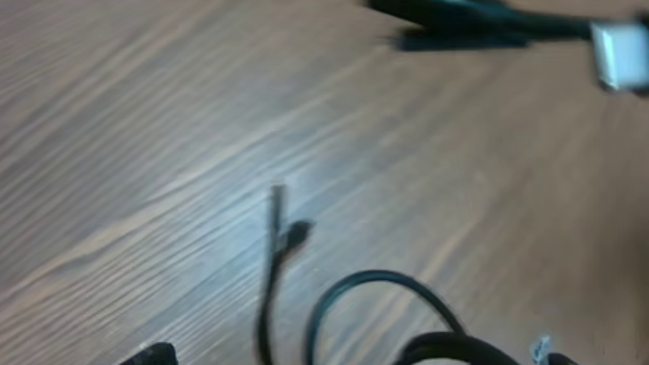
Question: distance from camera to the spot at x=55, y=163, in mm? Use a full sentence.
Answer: Looking through the camera, the spot at x=55, y=163 is about 351 mm away.

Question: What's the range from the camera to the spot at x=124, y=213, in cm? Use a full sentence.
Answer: The depth of the spot at x=124, y=213 is 34.6 cm.

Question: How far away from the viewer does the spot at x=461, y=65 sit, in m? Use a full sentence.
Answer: In this image, the depth of the spot at x=461, y=65 is roughly 0.409 m.

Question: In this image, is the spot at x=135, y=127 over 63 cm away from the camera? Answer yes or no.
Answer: No

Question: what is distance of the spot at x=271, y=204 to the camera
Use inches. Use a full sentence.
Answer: The distance from the camera to the spot at x=271, y=204 is 14.1 in.

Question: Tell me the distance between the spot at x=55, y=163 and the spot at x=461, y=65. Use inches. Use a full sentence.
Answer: The straight-line distance between the spot at x=55, y=163 and the spot at x=461, y=65 is 13.0 in.

